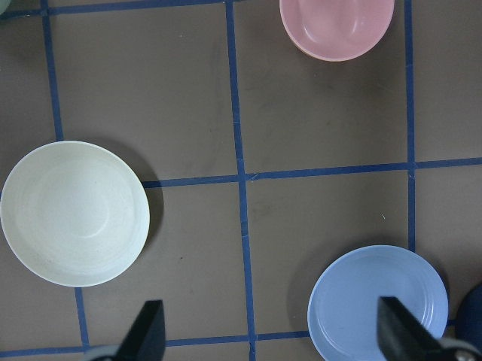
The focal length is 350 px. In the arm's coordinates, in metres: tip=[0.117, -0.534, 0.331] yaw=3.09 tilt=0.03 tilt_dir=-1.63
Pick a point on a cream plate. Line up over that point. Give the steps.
Cream plate: pixel (74, 213)
Where the gripper would land: (252, 207)
Gap right in the picture ≈ -0.250 m
Gap up in the picture ≈ -0.005 m
Picture right, in the arm's axes = (cos(yaw), sin(yaw)) = (cos(3.09), sin(3.09)) = (-0.999, 0.052)
Picture up, in the arm's axes = (-sin(yaw), cos(yaw)) = (-0.052, -0.999)
Move = gap right × picture right + gap up × picture up = -0.250 × (-0.999, 0.052) + (-0.005) × (-0.052, -0.999) = (0.250, -0.008) m
New position = tip + move = (0.117, -0.534) + (0.250, -0.008) = (0.367, -0.542) m
Length of the move = √(0.250² + (-0.008)²) = 0.250 m
Already lined up (within 0.02 m)? 0.250 ≥ 0.02, so no
